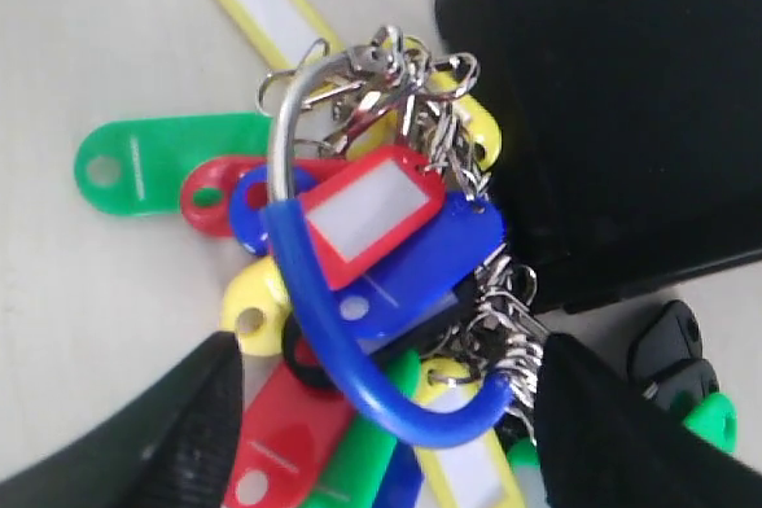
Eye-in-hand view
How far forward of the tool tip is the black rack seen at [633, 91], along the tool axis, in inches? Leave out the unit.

1.5

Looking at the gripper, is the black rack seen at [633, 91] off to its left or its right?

right

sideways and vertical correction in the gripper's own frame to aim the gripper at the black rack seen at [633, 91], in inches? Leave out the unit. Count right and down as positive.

2.1, -1.8

